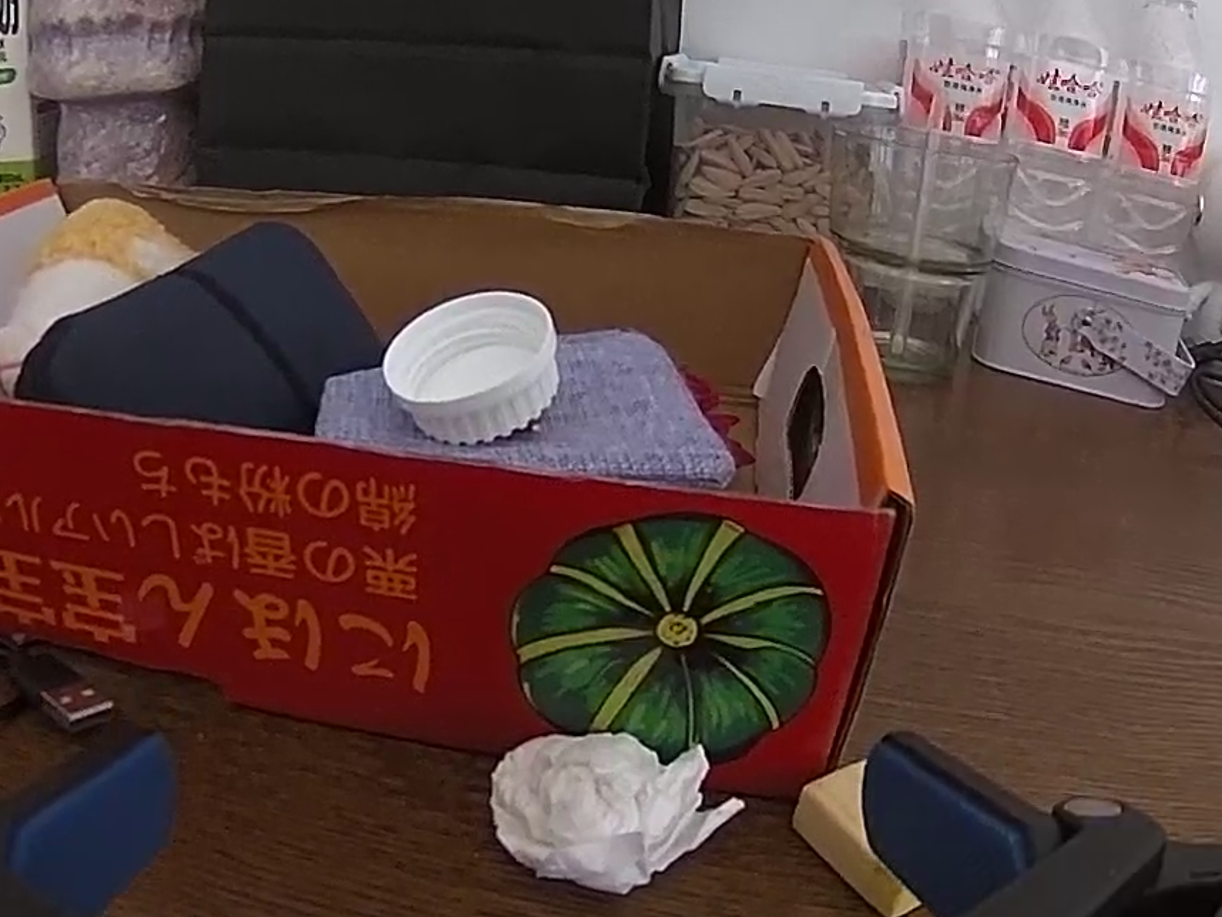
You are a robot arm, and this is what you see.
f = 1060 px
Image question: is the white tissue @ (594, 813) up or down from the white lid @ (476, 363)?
down

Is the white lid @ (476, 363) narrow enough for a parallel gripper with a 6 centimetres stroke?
yes

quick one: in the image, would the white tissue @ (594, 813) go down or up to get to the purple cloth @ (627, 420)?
up

